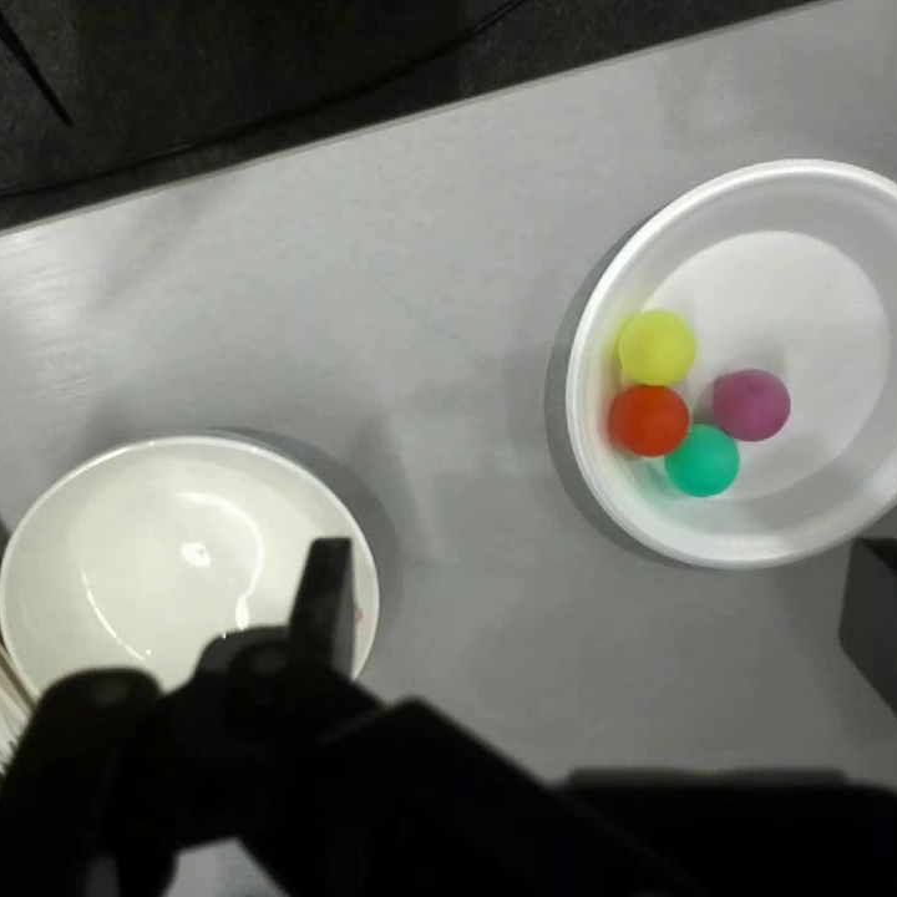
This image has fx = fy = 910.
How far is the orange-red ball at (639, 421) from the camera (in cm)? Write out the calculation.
Real size ≈ 4.3 cm
Edge pixels: (606, 421), (689, 421)
Size in pixels = 689 - 606 = 83 px
Distance = focal length · real size / size in pixels = 910 · 4.3 / 83 = 47.1 cm
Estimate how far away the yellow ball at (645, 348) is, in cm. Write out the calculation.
Real size ≈ 4.0 cm
Edge pixels: (614, 348), (695, 348)
Size in pixels = 695 - 614 = 81 px
Distance = focal length · real size / size in pixels = 910 · 4.0 / 81 = 44.9 cm
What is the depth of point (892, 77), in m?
0.462
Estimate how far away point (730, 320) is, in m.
0.496
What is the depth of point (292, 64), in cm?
109.8
